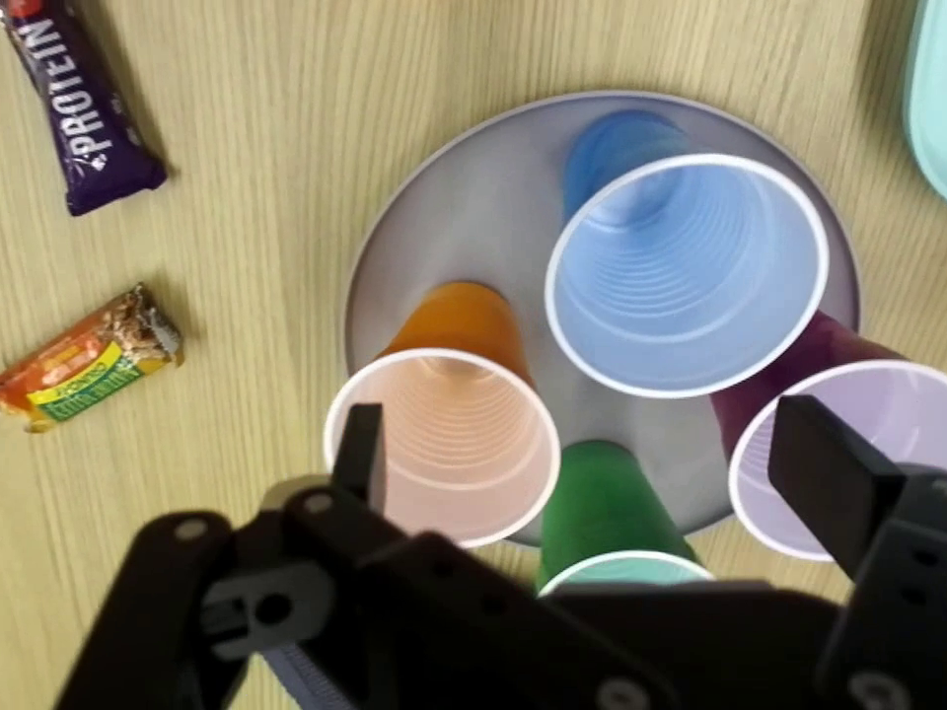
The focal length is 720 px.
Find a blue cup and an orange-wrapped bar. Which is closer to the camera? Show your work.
Blue cup: pixel (684, 285), depth ≈ 31.2 cm
Orange-wrapped bar: pixel (86, 360), depth ≈ 39.0 cm
Depths: 31.2 < 39.0
Closer: blue cup
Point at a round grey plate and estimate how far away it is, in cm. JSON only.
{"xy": [438, 228], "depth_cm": 36.4}
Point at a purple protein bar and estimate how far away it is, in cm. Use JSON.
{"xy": [82, 114], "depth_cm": 32.4}
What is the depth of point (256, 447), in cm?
43.5
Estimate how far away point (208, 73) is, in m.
0.343
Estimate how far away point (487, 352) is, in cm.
27.5
